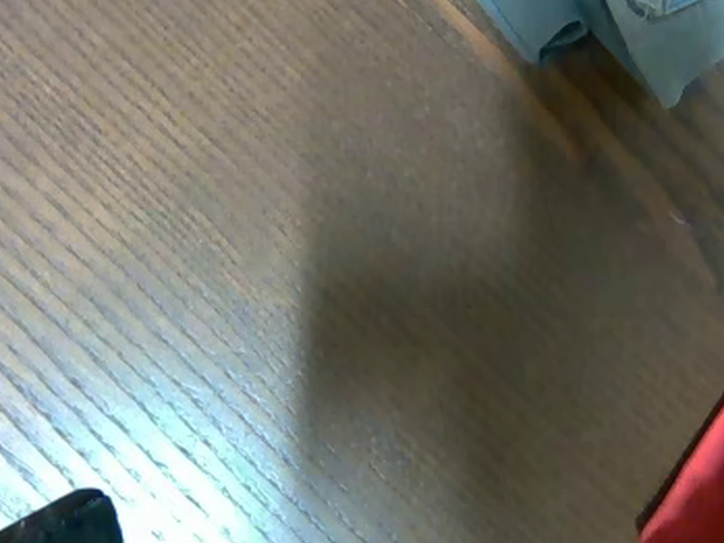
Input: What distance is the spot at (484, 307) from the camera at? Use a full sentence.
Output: The range from the camera to the spot at (484, 307) is 0.205m.
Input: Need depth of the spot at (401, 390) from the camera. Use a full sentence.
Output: The range from the camera to the spot at (401, 390) is 0.201m.
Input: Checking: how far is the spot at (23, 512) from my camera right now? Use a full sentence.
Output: Along the camera's viewing axis, the spot at (23, 512) is 0.194m out.
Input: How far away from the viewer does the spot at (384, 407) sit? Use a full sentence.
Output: The spot at (384, 407) lies at roughly 0.200m from the camera.
